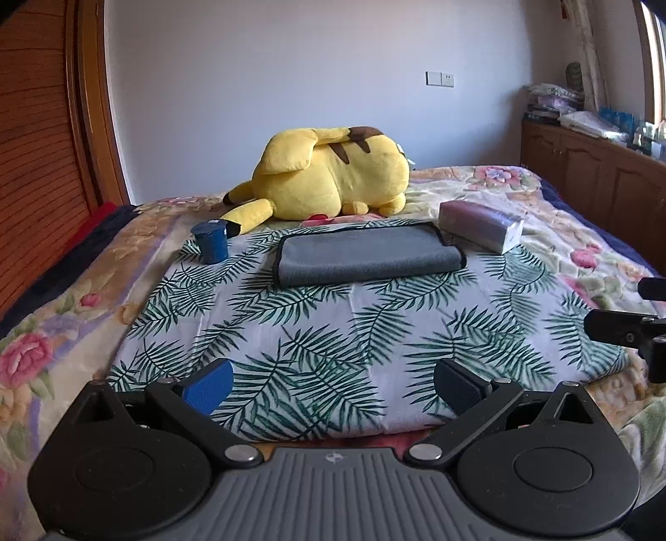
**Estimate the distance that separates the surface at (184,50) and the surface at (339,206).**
roughly 1.51 meters

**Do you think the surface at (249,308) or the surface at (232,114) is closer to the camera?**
the surface at (249,308)

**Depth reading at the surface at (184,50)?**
roughly 1.30 meters

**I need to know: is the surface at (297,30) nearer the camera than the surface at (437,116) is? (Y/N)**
Y

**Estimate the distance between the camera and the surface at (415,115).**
roughly 1.62 meters

